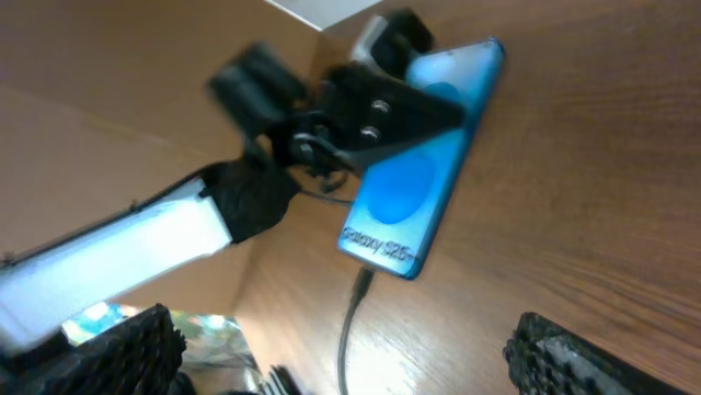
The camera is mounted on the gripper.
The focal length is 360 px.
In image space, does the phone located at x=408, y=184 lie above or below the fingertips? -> above
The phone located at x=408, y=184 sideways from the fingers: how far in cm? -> right 3.6 centimetres
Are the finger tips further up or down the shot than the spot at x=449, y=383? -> up
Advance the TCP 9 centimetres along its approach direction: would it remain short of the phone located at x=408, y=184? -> yes
